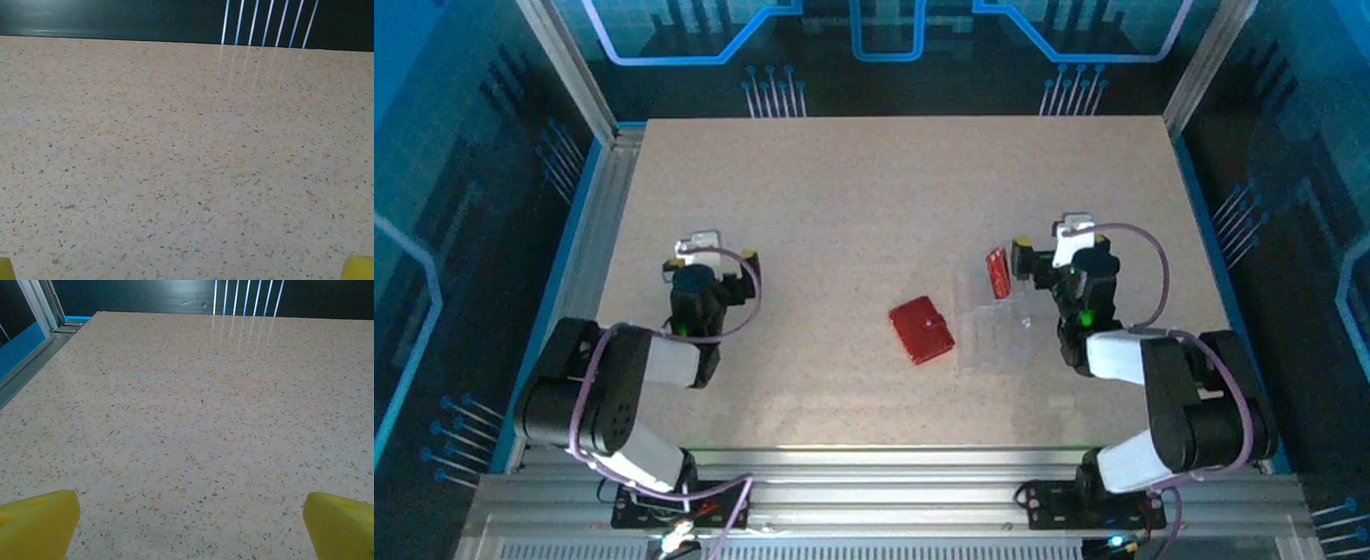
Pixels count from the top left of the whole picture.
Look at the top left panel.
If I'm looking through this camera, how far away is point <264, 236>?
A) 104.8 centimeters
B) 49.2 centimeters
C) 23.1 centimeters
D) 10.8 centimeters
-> C
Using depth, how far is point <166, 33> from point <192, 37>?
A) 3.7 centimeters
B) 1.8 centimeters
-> A
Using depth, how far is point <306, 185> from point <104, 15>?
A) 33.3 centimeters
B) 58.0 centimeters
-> A
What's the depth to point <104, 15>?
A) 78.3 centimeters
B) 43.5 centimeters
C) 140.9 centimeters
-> B
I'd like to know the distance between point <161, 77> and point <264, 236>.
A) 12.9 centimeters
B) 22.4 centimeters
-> B
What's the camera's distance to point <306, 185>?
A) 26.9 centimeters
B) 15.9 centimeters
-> A
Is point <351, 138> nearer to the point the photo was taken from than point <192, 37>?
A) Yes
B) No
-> A
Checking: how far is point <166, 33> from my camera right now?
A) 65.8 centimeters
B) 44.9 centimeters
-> B
